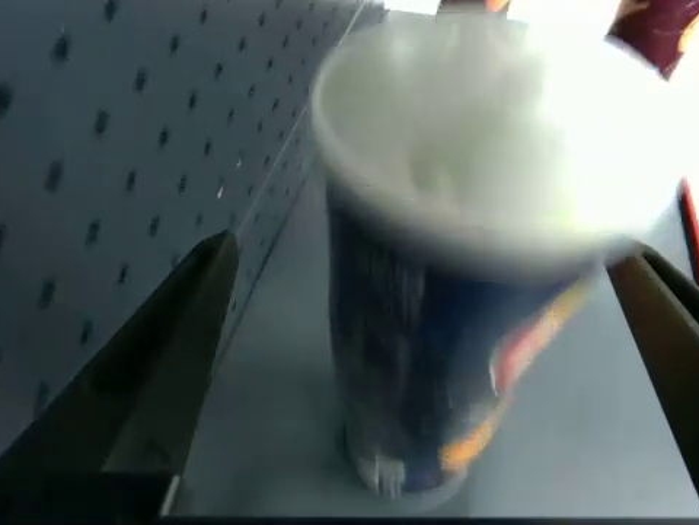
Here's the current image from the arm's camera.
### Depth ordering question: the surface at (328, 471) in front of the surface at (696, 420) relative to the camera?
No.

### The surface at (682, 492) to the surface at (696, 420), how far? Answer in inches.
7.7

### So how far away from us is the surface at (411, 292) in this picture? Answer in inches.
3.4

### how far apart the surface at (259, 142) and the surface at (289, 471)
Answer in inches.
7.2

